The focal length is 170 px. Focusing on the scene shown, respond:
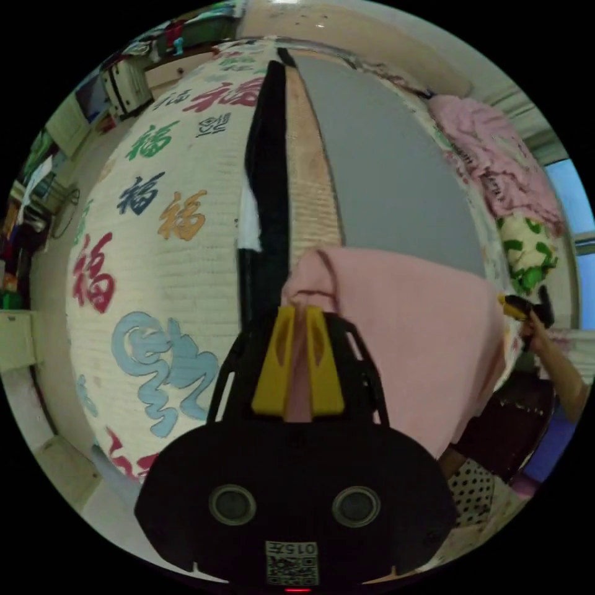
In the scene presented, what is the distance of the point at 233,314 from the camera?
0.213 meters

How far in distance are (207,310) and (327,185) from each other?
26.3 cm

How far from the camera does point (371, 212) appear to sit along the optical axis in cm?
25.4

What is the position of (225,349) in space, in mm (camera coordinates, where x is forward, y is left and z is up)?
(212, 97, -61)

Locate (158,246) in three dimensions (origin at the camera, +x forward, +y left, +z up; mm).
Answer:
(191, 199, 80)

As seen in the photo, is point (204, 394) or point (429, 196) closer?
point (204, 394)

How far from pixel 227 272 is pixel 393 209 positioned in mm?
301

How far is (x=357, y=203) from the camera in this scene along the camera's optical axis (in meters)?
0.250

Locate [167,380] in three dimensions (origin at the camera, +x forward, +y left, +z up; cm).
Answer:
(19.6, 19.3, -11.2)

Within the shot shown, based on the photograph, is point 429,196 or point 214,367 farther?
point 429,196

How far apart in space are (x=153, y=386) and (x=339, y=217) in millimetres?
383

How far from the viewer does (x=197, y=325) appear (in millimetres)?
206

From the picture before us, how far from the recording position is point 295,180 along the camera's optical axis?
0.754 ft

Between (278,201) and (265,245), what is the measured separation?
0.070 m

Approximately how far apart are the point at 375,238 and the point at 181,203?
0.302 meters

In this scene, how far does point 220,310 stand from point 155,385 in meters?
0.161

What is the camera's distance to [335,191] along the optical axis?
0.245 m

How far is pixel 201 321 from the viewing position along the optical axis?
20.7 centimetres

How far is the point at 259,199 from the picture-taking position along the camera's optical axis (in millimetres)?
213

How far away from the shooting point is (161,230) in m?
0.190
